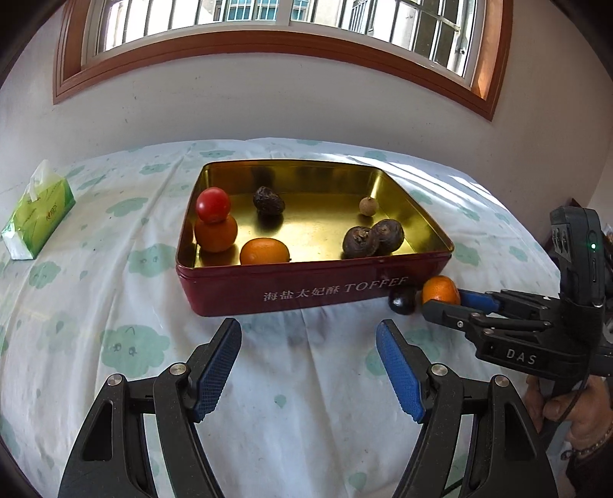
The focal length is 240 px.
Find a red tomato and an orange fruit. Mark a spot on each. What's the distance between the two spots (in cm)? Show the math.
Red tomato: at (213, 201), depth ≈ 17.8 cm
Orange fruit: at (258, 251), depth ≈ 17.9 cm
Gap across the image ≈ 5.7 cm
Depth gap = 17.9 − 17.8 = 0.1 cm
Distance = √(gap across the image² + depth gap²) = √(5.7² + 0.1²) = 5.7 cm
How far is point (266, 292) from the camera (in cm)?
15.9
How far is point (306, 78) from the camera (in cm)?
47.7
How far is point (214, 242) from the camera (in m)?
0.196
